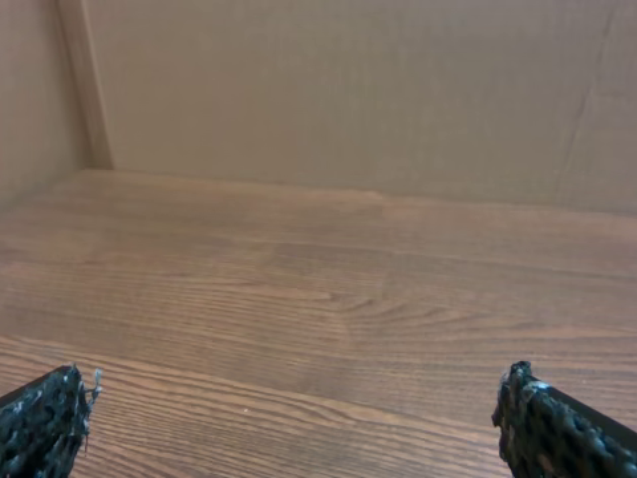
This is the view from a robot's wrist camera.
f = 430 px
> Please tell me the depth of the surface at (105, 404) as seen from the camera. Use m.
The camera is 0.30 m from the surface at (105, 404).
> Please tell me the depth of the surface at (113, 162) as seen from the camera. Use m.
The camera is 0.70 m from the surface at (113, 162).
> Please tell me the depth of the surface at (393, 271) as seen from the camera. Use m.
The camera is 0.44 m from the surface at (393, 271).
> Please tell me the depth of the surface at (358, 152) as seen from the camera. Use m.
The camera is 0.60 m from the surface at (358, 152).
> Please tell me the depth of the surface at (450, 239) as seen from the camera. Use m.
The camera is 0.50 m from the surface at (450, 239).
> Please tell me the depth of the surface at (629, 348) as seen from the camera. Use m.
The camera is 0.35 m from the surface at (629, 348).
